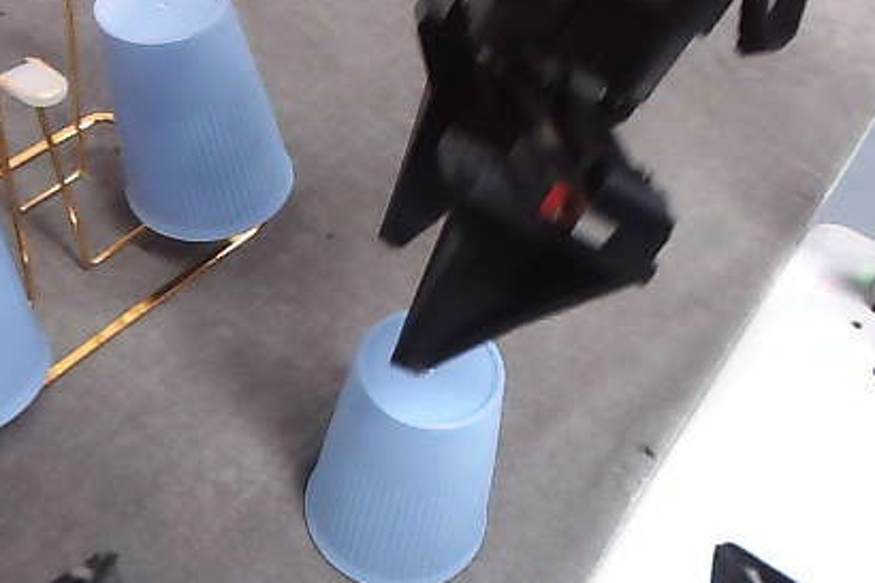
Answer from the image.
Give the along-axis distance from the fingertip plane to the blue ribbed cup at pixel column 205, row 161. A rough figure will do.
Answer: Along the gripper's pointing direction, the blue ribbed cup at pixel column 205, row 161 lies ahead of the fingertips by 0.34 m.
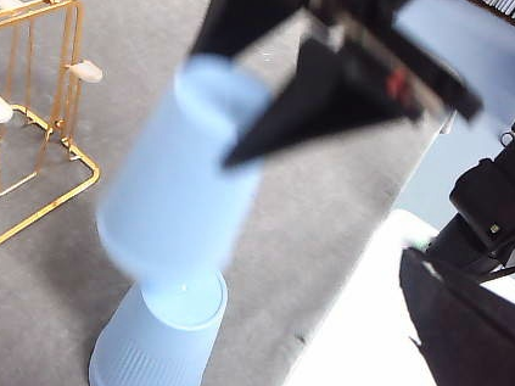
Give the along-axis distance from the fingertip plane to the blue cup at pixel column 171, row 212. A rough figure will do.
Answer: Along the gripper's pointing direction, the blue cup at pixel column 171, row 212 lies ahead of the fingertips by 0.13 m.
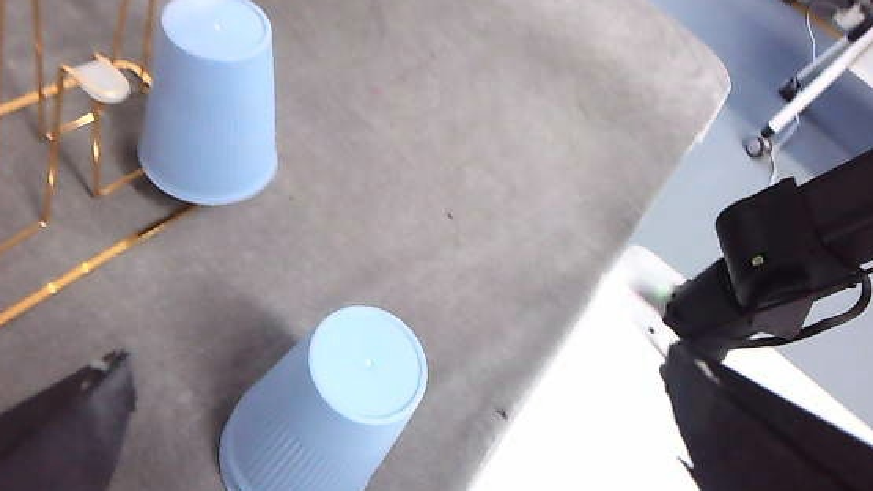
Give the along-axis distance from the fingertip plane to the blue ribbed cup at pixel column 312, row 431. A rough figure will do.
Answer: Along the gripper's pointing direction, the blue ribbed cup at pixel column 312, row 431 lies ahead of the fingertips by 0.16 m.
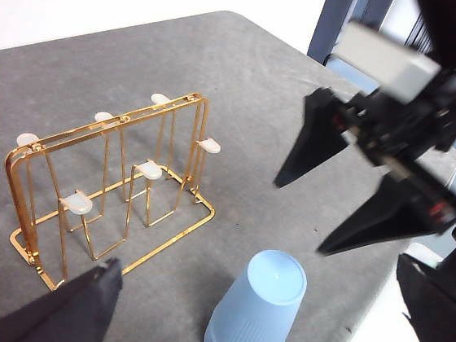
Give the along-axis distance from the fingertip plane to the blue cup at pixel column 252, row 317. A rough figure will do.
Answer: Along the gripper's pointing direction, the blue cup at pixel column 252, row 317 lies ahead of the fingertips by 0.17 m.
